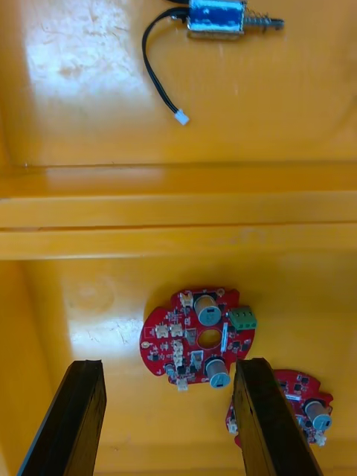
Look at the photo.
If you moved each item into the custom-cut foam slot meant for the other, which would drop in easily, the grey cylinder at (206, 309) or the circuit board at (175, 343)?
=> the grey cylinder
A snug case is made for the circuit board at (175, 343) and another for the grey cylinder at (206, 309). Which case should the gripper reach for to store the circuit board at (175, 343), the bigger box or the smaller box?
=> the bigger box
